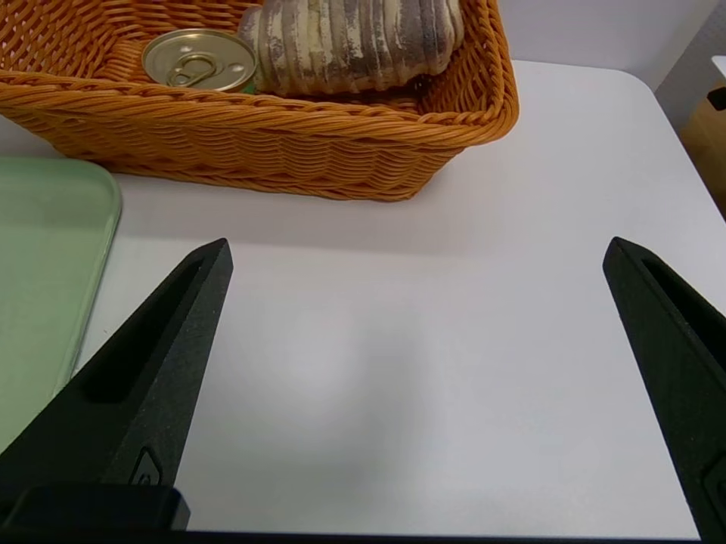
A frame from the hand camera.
The estimated distance from the orange basket seen at column 265, row 143 to the can seen at column 197, row 60 is 0.094 meters.
The actual distance between pixel column 381, row 135 and pixel column 56, row 323 is close to 0.189 meters.
Seen from the camera, the orange basket seen at column 265, row 143 lies at a depth of 0.262 meters.
In this image, the depth of the can seen at column 197, row 60 is roughly 0.309 meters.
The z-distance from the camera to pixel column 653, row 112 is 0.428 meters.
Pixel column 440, row 94 is at a depth of 0.335 meters.
